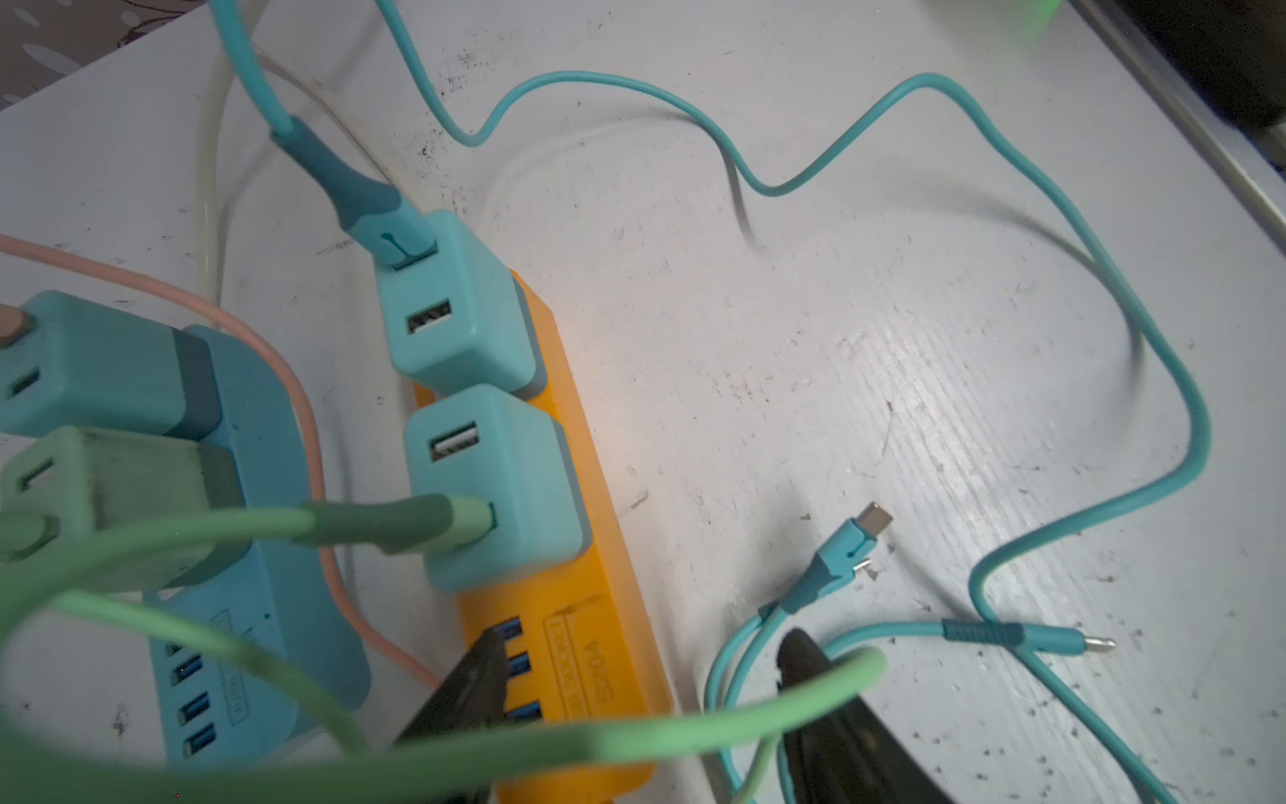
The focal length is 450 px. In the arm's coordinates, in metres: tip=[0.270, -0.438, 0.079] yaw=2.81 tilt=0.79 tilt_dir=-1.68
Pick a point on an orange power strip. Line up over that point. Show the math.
Orange power strip: at (597, 626)
Where the gripper would land: (640, 648)
Error right in the picture ≈ -0.021 m
Error up in the picture ≈ -0.002 m
Picture right, in the arm's axes = (cos(yaw), sin(yaw)) = (cos(2.81), sin(2.81)) = (-0.946, 0.326)
Picture up, in the arm's axes = (-sin(yaw), cos(yaw)) = (-0.326, -0.946)
Move = error right × picture right + error up × picture up = -0.021 × (-0.946, 0.326) + (-0.002) × (-0.326, -0.946) = (0.021, -0.005) m
Goal = tip + move = (0.270, -0.438) + (0.021, -0.005) = (0.291, -0.443) m
Distance to move = √(0.021² + (-0.005)²) = 0.022 m
Lined up to begin with (within 0.02 m)? 0.022 ≥ 0.02, so no
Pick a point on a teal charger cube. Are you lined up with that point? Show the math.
Teal charger cube: at (502, 459)
Where the gripper would land: (640, 648)
Error right in the picture ≈ -0.029 m
Error up in the picture ≈ 0.037 m
Picture right, in the arm's axes = (cos(yaw), sin(yaw)) = (cos(2.81), sin(2.81)) = (-0.946, 0.326)
Picture up, in the arm's axes = (-sin(yaw), cos(yaw)) = (-0.326, -0.946)
Move = error right × picture right + error up × picture up = -0.029 × (-0.946, 0.326) + 0.037 × (-0.326, -0.946) = (0.015, -0.044) m
Goal = tip + move = (0.270, -0.438) + (0.015, -0.044) = (0.285, -0.482) m
Distance to move = √(0.015² + (-0.044)²) = 0.046 m
Lined up (within 0.02 m)? 0.046 ≥ 0.02, so no
